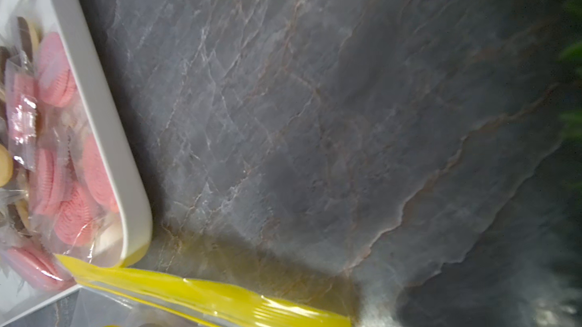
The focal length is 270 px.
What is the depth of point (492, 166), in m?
0.084
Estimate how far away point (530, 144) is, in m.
0.079
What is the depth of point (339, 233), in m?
0.113
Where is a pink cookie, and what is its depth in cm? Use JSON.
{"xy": [97, 180], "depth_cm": 16.9}
